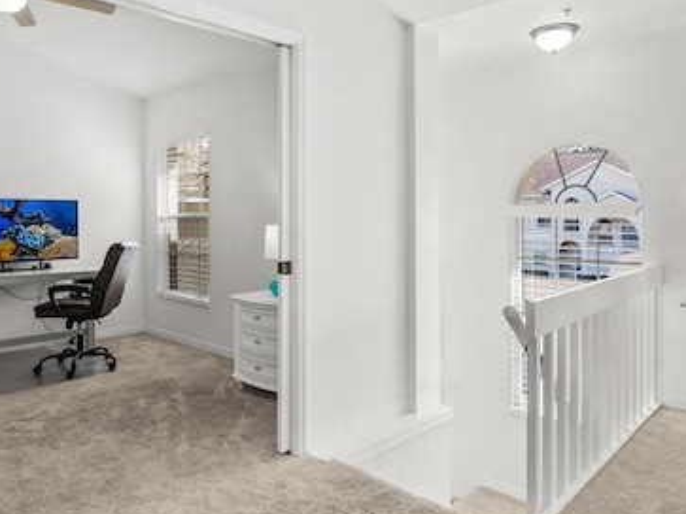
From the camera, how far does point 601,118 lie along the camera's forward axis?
410 centimetres

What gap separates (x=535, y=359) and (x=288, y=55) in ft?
5.86

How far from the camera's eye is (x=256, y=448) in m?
2.99

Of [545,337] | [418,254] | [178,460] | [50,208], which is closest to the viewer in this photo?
[545,337]

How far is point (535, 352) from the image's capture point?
2303 mm

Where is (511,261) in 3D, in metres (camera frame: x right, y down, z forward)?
(1.32, 0.03, 4.65)

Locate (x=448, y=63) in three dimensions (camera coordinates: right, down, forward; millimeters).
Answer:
(830, -1532, 4522)

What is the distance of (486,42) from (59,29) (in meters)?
3.41

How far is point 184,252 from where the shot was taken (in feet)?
18.8

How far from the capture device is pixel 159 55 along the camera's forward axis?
4889mm

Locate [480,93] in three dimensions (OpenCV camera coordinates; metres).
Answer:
(1.12, -1.33, 4.68)

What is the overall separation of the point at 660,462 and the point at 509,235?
2.00 metres

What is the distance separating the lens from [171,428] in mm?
3297

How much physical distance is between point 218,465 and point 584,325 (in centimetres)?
183

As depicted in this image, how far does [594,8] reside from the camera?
3394 millimetres

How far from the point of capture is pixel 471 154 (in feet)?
15.6

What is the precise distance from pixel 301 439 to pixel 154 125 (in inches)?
163

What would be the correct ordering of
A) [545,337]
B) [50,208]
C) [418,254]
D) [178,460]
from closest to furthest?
[545,337] < [178,460] < [418,254] < [50,208]

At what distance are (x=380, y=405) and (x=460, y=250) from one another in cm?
190

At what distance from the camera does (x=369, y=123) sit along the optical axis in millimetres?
3195

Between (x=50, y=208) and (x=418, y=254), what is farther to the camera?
(x=50, y=208)

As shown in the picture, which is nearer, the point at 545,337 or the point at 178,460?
the point at 545,337
